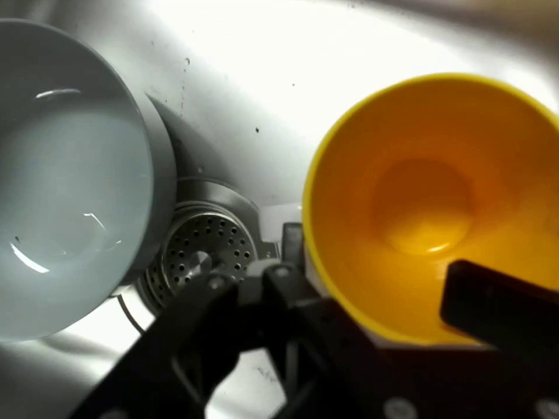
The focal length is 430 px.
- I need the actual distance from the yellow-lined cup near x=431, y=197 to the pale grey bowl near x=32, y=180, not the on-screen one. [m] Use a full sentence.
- The distance from the yellow-lined cup near x=431, y=197 to the pale grey bowl near x=32, y=180 is 0.271 m.
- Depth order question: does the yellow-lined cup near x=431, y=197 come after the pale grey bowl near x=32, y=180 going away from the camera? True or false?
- False.
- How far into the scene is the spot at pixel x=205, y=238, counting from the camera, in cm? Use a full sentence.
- In this image, the depth of the spot at pixel x=205, y=238 is roughly 28.7 cm.
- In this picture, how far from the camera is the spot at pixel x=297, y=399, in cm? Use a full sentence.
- The distance from the camera to the spot at pixel x=297, y=399 is 8.2 cm.
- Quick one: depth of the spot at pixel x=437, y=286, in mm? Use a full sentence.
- The range from the camera to the spot at pixel x=437, y=286 is 210 mm.
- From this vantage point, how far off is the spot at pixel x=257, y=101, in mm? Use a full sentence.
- Along the camera's viewing axis, the spot at pixel x=257, y=101 is 276 mm out.
